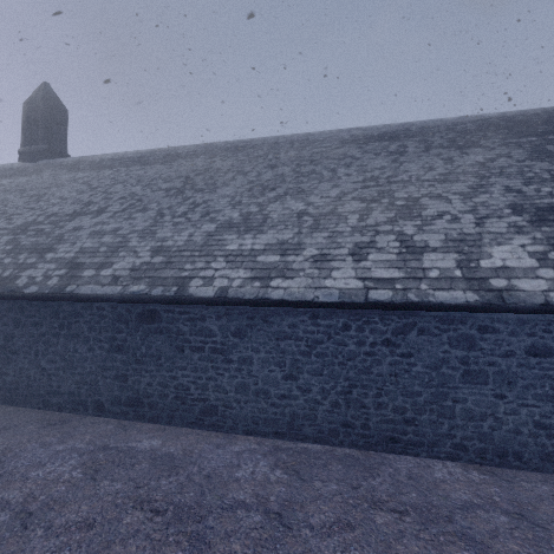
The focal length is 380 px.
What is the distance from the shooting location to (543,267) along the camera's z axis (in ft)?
23.1

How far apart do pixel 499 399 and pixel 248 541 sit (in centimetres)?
487

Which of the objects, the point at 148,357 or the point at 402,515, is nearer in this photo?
the point at 402,515

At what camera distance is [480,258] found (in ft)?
24.7

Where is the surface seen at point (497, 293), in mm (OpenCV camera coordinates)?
(3955, 289, 6747)

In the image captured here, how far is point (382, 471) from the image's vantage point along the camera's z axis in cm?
641

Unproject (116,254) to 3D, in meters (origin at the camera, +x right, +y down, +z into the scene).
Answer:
(-4.31, -0.61, 10.16)

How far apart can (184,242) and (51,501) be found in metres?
6.20

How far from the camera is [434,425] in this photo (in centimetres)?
695

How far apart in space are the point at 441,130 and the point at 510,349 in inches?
339

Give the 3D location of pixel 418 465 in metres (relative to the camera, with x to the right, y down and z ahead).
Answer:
(2.50, 3.32, 6.65)

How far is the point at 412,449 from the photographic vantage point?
277 inches

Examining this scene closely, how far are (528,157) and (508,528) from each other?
29.8ft

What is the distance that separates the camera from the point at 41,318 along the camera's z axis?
956 centimetres

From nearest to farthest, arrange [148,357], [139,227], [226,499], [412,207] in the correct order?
[226,499] → [148,357] → [412,207] → [139,227]

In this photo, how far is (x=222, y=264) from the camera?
8.96 m

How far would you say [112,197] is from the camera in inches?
525

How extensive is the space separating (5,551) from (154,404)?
422 cm

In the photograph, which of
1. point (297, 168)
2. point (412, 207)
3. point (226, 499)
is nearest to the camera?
point (226, 499)

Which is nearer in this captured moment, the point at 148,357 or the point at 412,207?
the point at 148,357

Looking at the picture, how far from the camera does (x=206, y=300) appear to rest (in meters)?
8.13

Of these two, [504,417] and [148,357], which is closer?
[504,417]

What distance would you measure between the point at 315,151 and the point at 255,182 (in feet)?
8.89
